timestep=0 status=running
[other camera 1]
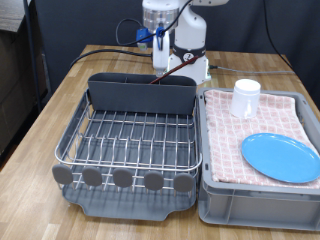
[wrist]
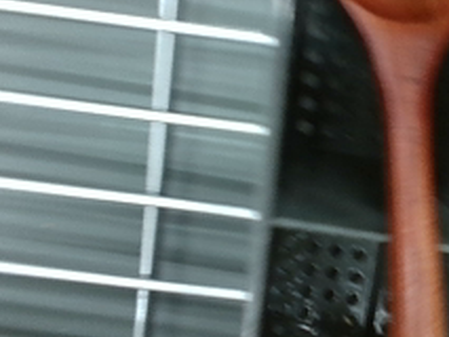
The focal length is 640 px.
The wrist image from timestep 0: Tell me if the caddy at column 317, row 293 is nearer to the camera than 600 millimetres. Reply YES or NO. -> YES
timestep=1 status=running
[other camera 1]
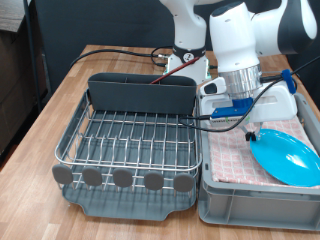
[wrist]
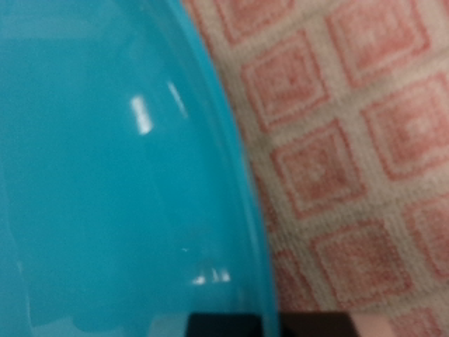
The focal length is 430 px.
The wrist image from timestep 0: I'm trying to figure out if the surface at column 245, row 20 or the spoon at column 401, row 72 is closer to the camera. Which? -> the spoon at column 401, row 72
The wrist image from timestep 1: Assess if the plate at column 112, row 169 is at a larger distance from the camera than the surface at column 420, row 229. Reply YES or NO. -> YES
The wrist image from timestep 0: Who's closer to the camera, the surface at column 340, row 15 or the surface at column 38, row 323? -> the surface at column 340, row 15
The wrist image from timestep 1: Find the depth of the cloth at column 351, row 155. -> 96 millimetres
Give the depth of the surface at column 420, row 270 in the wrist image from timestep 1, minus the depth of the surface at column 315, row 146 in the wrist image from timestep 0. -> -127 millimetres
